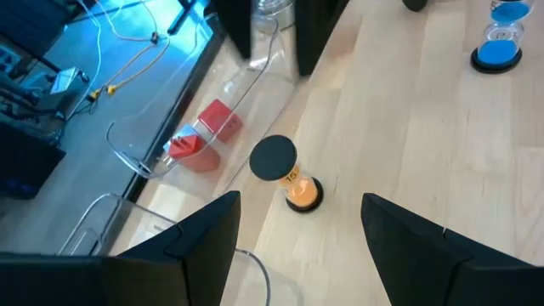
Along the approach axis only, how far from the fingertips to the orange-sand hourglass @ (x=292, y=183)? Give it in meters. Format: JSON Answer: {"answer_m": 0.146}
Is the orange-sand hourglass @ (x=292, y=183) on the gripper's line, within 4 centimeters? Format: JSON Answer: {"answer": false}
